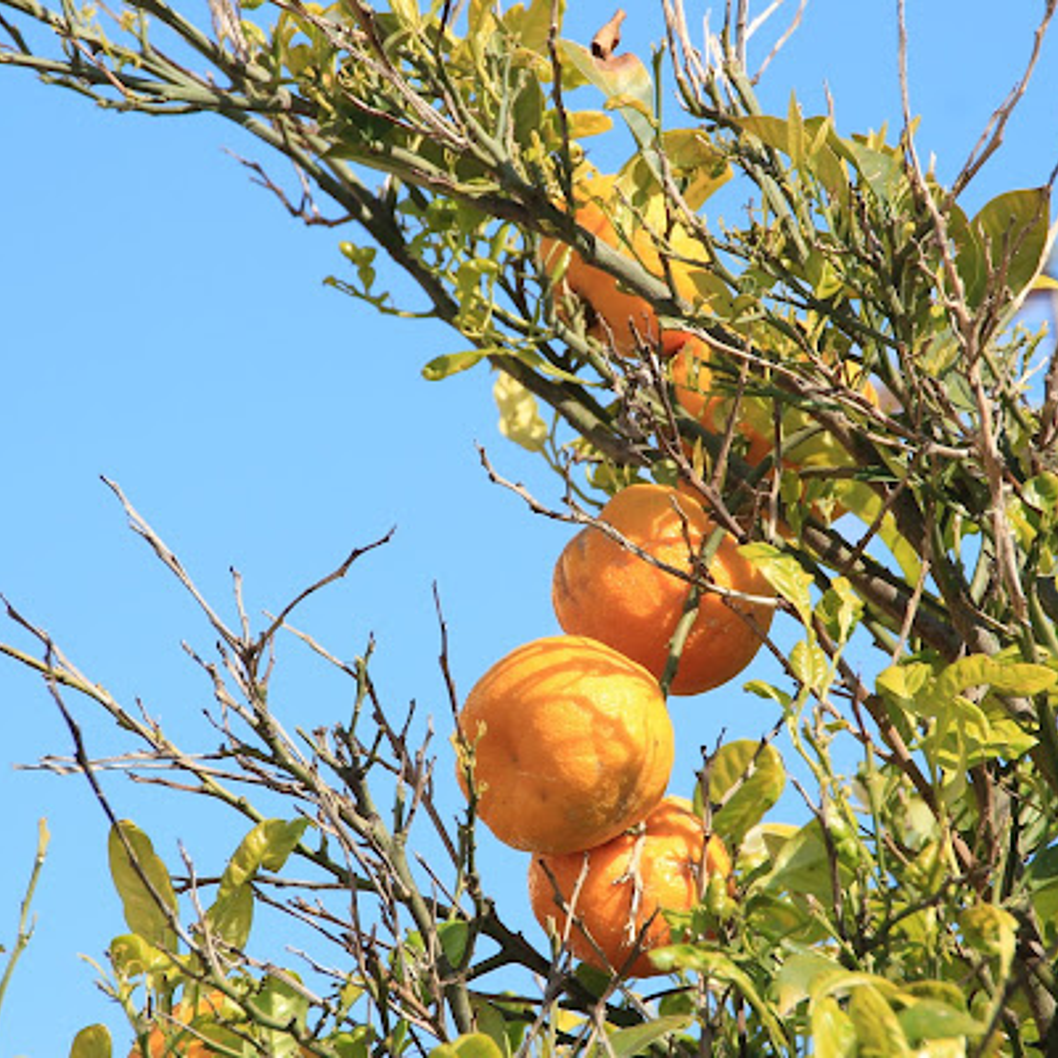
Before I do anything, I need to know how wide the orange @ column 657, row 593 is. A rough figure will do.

That'd be about 8 cm.

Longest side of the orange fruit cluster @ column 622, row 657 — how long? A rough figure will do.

I make the orange fruit cluster @ column 622, row 657 about 27 cm.

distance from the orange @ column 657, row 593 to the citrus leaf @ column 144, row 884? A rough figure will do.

Best guess: 23 cm.

